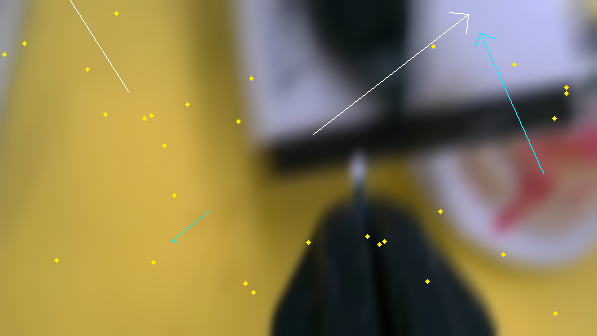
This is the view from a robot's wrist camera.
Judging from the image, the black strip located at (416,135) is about 8.2 centimetres long.
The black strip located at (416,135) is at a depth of 10.8 centimetres.
